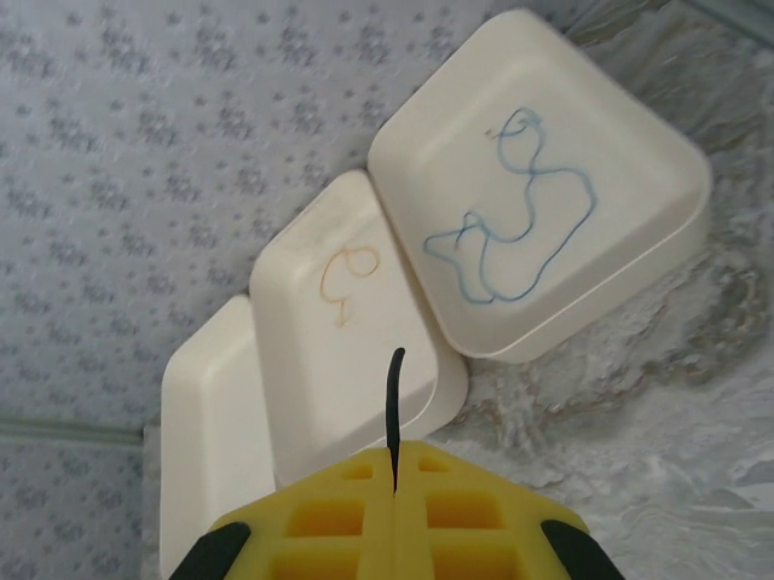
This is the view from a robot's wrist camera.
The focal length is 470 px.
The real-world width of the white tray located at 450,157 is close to 10.1 in.
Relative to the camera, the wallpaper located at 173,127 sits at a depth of 21.4 in.
